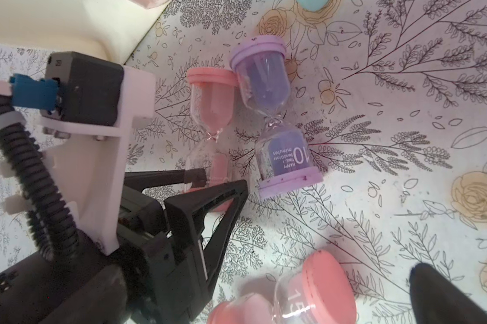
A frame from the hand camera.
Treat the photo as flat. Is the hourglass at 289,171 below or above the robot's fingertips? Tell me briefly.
The hourglass at 289,171 appears above the robot's fingertips in the photo.
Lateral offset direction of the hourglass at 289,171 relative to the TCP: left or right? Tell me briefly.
For the hourglass at 289,171, it's right.
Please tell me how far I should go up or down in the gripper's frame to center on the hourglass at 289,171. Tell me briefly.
It's 0.021 m down.
